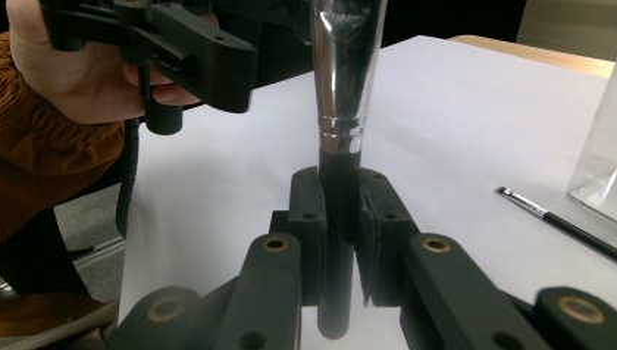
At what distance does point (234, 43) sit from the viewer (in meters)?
0.092

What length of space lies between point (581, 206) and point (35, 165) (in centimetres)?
38.2

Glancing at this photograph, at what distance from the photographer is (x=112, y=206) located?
54.84 inches

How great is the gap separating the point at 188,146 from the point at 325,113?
348mm

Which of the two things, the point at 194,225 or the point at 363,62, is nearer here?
the point at 363,62

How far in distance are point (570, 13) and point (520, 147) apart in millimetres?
1427

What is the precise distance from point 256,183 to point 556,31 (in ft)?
5.246

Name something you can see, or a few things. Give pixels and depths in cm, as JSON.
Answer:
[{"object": "brush", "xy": [348, 65], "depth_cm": 6.6}]

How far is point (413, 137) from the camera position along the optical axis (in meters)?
0.314

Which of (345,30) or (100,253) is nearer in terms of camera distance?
(345,30)

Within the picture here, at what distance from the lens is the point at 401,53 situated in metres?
0.508

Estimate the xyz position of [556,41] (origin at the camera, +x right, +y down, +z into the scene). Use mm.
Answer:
(1043, -561, 1334)

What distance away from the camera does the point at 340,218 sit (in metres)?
0.087

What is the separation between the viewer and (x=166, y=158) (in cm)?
37.4

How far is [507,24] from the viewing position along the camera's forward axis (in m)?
1.103

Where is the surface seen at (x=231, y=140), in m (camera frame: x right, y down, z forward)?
(-0.092, -0.041, 0.380)

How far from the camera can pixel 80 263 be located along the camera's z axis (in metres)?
1.144

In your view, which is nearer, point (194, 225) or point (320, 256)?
point (320, 256)
